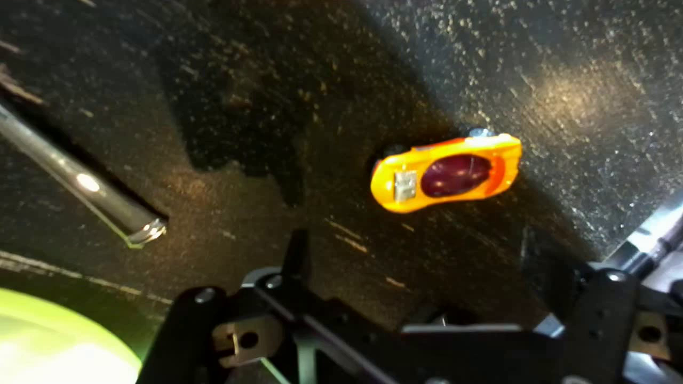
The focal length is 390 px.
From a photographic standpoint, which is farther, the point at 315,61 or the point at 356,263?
the point at 356,263

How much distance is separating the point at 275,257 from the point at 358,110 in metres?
0.081

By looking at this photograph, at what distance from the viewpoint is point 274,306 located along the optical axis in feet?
0.347

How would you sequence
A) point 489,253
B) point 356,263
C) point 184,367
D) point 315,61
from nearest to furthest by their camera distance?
point 184,367, point 315,61, point 356,263, point 489,253

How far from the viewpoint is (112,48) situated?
0.410 ft

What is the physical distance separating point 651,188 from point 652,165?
1.9 cm

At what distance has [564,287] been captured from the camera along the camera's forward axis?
5.14 inches

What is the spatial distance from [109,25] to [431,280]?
0.198m

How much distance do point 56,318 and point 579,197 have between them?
0.917 ft

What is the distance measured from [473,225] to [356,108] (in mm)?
104

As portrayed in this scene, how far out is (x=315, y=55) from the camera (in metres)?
0.148

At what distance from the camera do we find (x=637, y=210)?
26.6 cm

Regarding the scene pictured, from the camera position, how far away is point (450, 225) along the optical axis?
217mm

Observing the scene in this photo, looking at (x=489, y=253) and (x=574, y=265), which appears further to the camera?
(x=489, y=253)

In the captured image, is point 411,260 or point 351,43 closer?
point 351,43

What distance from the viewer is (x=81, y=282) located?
162 mm

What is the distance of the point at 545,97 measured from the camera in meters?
0.195

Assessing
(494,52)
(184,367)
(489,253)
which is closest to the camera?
(184,367)

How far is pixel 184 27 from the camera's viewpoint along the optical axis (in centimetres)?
12.9

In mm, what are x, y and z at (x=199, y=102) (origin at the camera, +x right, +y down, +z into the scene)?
(-53, -34, 143)

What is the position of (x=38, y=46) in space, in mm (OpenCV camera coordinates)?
(-93, -45, 119)

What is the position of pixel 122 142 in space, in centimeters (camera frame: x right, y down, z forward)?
(-8.0, -1.9, 14.1)

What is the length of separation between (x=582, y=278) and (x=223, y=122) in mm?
135
